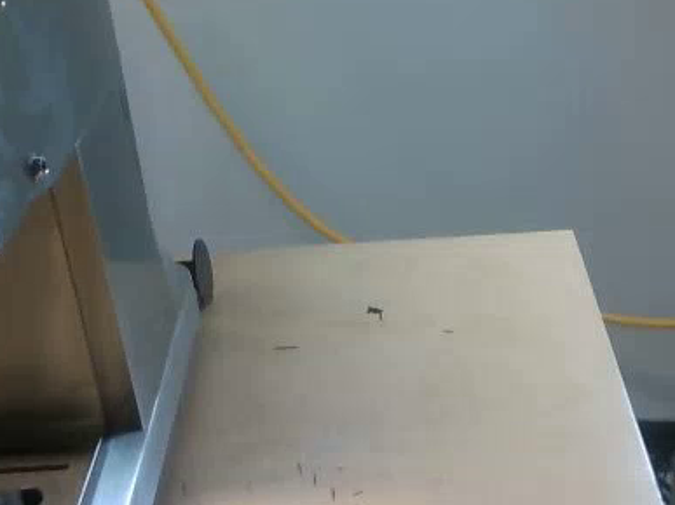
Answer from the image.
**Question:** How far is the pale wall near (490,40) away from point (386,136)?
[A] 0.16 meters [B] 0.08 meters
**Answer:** [A] 0.16 meters

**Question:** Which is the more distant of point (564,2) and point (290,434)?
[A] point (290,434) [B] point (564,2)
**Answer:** [B] point (564,2)

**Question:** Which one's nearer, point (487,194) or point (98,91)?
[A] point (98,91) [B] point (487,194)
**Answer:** [A] point (98,91)

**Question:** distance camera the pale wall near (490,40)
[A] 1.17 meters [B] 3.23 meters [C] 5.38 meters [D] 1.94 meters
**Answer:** [A] 1.17 meters

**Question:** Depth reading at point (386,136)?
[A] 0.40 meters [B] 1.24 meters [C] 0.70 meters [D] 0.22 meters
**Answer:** [B] 1.24 meters

